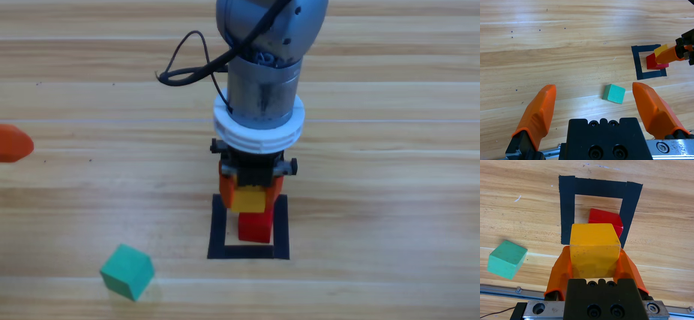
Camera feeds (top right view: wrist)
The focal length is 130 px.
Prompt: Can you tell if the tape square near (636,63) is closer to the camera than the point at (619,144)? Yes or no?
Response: no

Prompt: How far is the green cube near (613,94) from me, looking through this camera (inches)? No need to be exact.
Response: 13 inches

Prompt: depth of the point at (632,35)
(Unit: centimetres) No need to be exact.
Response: 40 centimetres

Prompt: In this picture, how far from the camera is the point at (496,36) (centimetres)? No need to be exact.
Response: 33 centimetres

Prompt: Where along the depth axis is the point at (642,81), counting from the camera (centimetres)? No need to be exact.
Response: 38 centimetres

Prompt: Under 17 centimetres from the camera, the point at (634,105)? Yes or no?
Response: no

